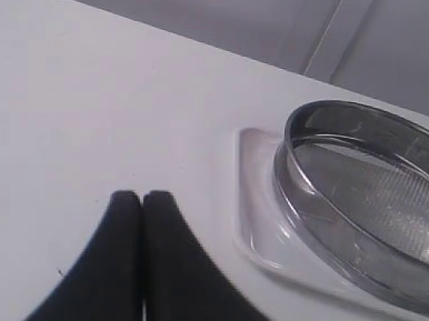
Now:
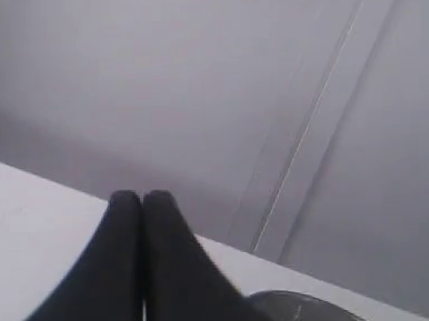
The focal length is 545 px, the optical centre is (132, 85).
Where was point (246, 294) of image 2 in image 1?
[299, 110]
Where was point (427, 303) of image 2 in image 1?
out of view
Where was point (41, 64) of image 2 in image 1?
out of view
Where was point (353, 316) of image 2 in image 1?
[413, 124]
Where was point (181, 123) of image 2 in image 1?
out of view
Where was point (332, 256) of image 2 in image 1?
[385, 81]
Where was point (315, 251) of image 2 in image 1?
[366, 77]
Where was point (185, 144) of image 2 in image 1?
out of view
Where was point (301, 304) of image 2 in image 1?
[359, 115]
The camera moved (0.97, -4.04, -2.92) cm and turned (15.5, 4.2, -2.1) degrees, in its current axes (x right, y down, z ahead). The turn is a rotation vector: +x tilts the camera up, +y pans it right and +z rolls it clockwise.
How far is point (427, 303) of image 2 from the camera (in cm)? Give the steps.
Same point in image 1: out of view, so can't triangulate
Depth ~ 107.7 cm
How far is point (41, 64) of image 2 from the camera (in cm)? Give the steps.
Same point in image 1: out of view, so can't triangulate
Depth ~ 106.6 cm
